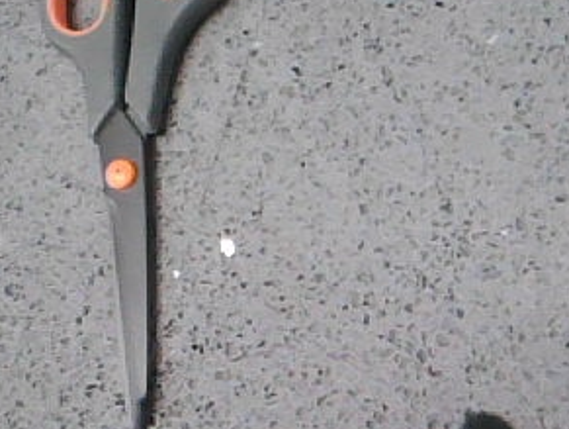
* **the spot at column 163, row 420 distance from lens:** 28 cm
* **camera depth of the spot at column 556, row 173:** 27 cm
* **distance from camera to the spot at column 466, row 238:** 27 cm
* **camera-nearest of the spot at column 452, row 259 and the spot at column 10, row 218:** the spot at column 452, row 259
